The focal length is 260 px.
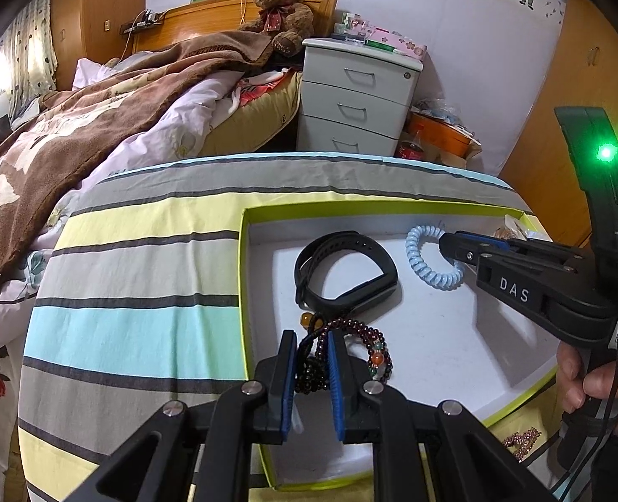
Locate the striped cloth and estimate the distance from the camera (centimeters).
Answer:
[138,276], 15.1 centimeters

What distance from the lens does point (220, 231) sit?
18.1 centimetres

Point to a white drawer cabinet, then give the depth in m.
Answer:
(357, 104), 0.794 m

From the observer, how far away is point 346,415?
6.3cm

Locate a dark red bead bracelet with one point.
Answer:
(373, 361)

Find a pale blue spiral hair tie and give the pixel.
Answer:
[420,251]

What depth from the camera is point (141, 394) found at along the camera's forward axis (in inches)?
4.10

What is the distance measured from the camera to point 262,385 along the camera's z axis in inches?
2.90

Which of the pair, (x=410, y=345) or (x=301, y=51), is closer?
(x=410, y=345)

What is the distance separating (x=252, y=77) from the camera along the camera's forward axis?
72.2 cm

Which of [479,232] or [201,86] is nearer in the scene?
[479,232]

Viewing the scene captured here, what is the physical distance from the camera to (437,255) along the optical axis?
0.616ft

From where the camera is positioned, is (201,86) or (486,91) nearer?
(201,86)

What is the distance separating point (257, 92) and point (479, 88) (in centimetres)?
103.7

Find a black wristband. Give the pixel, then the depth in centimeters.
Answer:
(348,268), 17.0 centimeters

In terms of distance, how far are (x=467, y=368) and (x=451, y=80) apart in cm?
132.8

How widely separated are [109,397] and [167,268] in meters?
0.094

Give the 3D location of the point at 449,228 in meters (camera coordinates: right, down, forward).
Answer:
(0.123, -0.022, 0.204)

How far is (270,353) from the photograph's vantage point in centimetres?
12.9

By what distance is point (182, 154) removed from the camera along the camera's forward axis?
1.431 feet

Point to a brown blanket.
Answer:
(104, 116)

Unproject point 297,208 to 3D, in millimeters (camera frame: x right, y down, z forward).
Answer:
(-8, -27, 163)

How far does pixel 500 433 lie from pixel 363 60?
0.936m
